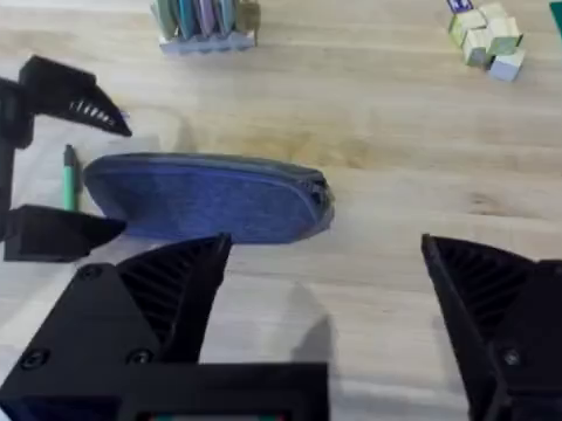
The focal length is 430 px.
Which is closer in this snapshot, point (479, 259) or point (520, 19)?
point (479, 259)

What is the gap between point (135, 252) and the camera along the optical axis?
476 millimetres

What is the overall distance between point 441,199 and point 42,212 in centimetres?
37.8

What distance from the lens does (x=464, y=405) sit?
374 mm

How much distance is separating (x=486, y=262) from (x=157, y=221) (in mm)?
360

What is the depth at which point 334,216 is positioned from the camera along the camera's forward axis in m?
0.46

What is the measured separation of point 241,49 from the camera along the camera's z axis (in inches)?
22.76

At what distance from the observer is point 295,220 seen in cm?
41.9

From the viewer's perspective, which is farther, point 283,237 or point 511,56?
point 511,56

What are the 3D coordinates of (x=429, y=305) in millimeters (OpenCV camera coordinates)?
(146, 94, 412)

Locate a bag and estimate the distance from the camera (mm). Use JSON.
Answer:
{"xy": [214, 201], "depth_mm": 421}

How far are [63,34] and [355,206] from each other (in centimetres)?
47.9

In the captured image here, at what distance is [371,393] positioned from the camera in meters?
0.39

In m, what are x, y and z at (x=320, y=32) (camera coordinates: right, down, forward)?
(0.054, -0.243, 0.576)

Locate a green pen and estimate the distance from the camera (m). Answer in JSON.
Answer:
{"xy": [69, 177], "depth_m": 0.514}

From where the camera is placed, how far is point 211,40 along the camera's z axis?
572 mm

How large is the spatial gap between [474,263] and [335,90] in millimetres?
421

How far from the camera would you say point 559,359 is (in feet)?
0.33

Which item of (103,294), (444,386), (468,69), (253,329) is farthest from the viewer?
(468,69)
